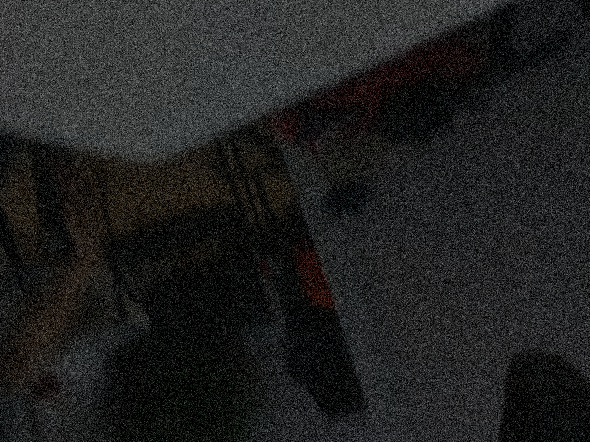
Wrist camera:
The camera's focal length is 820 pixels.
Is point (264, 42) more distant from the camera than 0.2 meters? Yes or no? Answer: yes
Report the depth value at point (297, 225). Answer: about 3.17 meters
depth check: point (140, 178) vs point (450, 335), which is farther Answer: point (140, 178)
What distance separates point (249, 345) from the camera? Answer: about 3.88 meters
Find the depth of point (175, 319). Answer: about 3.08 meters
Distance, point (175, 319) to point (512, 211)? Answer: about 1.89 meters
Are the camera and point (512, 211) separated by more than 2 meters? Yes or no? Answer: no
